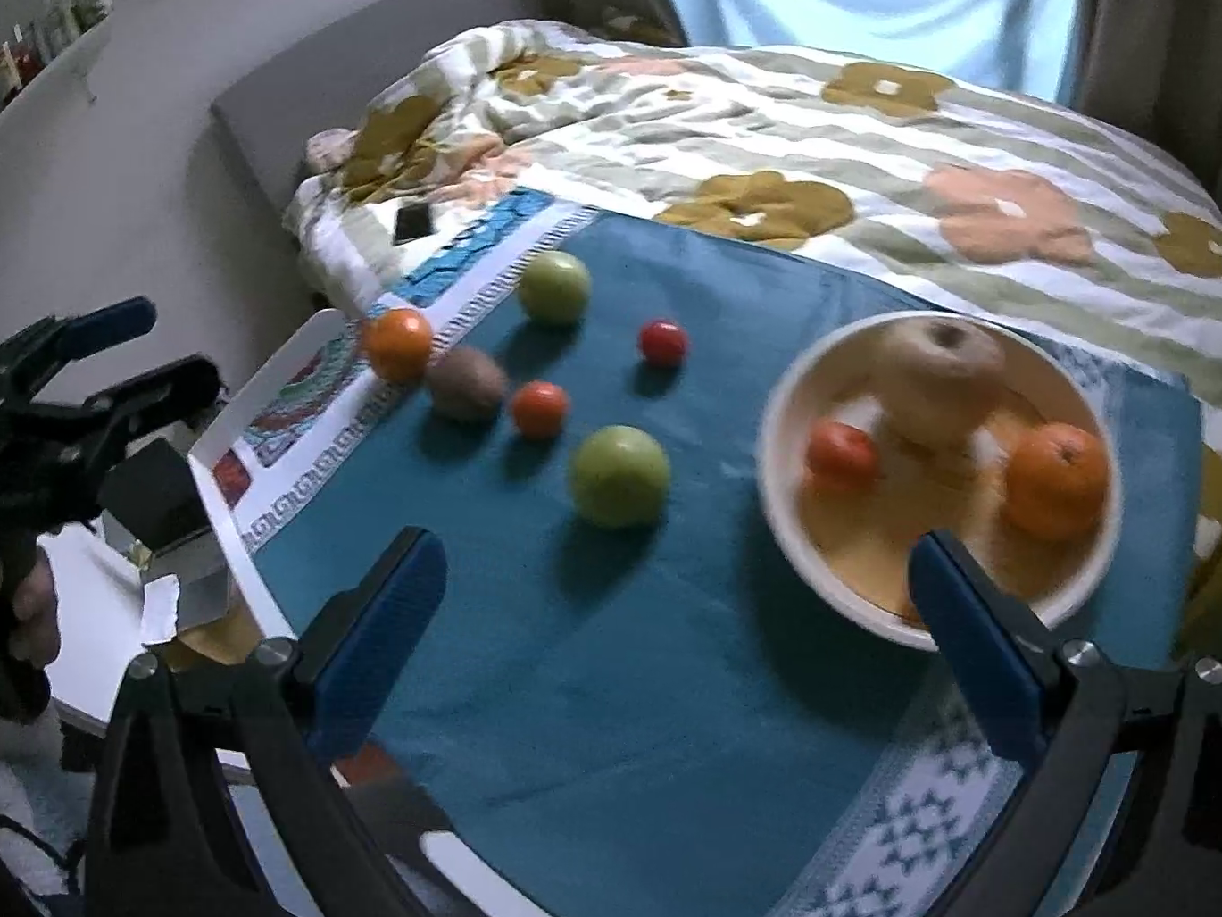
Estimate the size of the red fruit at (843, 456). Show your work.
Real size ≈ 3.1 cm
Endpoints: (834, 487), (853, 427)
Size in pixels = √((853 - 834)² + (487 - 427)²) = 63 px
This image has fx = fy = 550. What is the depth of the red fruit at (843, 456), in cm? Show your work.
Distance from the camera = focal length × real size / size in pixels = 550 × 3.1 / 63 = 27.1 cm
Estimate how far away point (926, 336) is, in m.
0.26
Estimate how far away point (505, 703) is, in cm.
23.0
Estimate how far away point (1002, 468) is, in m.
0.26
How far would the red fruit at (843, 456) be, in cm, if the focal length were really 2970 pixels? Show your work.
Distance from the camera = focal length × real size / size in pixels = 2970 × 3.1 / 63 = 146.1 cm
